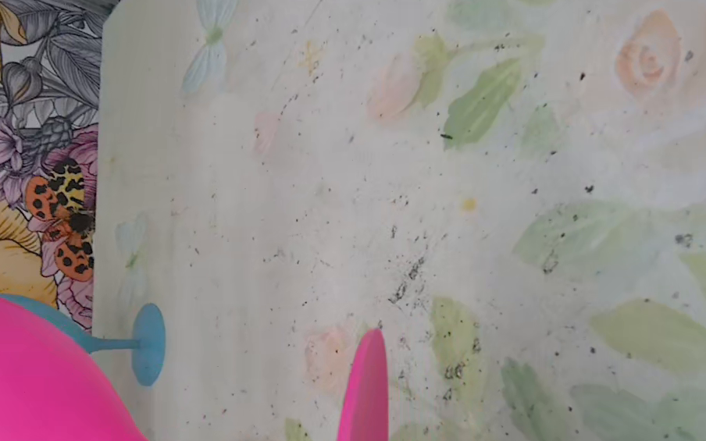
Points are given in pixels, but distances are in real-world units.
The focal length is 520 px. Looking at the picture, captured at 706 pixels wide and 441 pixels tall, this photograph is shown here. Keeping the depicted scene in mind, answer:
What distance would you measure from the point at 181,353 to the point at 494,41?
0.350m

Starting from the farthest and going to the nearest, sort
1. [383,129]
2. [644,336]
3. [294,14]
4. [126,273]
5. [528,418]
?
[126,273]
[294,14]
[383,129]
[528,418]
[644,336]

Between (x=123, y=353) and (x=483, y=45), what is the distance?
0.465 m

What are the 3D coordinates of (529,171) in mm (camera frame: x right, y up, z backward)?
(81, 21, -253)

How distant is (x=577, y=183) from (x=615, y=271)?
3.9 centimetres

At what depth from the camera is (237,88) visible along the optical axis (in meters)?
0.449

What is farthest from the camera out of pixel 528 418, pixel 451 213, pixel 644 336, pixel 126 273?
pixel 126 273

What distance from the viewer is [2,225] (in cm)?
62.0

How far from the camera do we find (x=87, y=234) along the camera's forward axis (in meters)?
0.690

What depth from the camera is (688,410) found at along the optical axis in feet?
0.637

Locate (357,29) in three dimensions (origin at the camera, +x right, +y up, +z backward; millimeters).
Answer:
(1, 115, -352)

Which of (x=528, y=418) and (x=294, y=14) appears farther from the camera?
(x=294, y=14)

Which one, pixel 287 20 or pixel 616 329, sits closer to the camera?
pixel 616 329

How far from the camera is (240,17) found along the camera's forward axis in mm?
461

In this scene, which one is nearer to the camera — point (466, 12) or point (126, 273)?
point (466, 12)

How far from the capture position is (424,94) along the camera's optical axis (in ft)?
0.995

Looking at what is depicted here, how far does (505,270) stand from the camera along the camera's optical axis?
253mm

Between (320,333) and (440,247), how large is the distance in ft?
0.340

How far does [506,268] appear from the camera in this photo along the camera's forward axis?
253mm

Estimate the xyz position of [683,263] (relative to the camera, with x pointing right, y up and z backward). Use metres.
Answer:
(0.123, -0.016, -0.203)

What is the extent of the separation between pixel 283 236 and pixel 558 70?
207 mm

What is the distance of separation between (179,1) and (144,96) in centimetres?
10.6

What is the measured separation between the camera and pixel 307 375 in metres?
0.341
